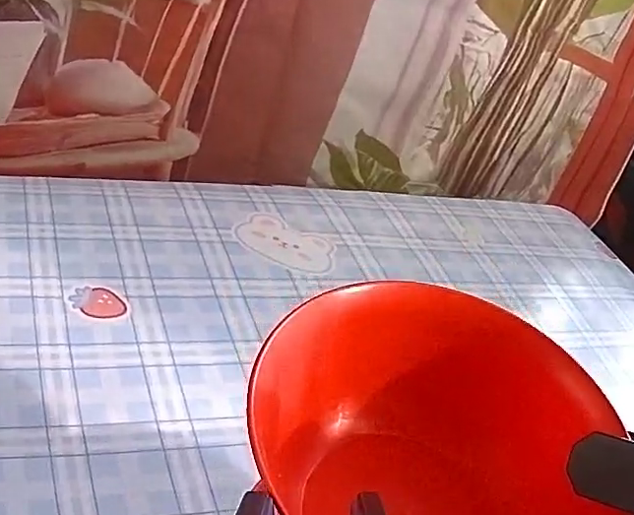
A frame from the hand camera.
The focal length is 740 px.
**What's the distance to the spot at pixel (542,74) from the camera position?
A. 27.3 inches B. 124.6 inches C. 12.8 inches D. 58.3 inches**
A.

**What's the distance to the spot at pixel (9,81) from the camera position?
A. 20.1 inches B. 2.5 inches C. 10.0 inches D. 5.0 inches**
A.

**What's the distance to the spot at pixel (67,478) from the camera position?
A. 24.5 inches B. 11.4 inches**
B.

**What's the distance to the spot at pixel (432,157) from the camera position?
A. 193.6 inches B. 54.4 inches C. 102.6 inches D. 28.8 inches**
D.

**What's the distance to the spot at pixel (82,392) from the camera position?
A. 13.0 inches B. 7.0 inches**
A.

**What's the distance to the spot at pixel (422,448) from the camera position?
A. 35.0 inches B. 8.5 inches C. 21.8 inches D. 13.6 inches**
B.

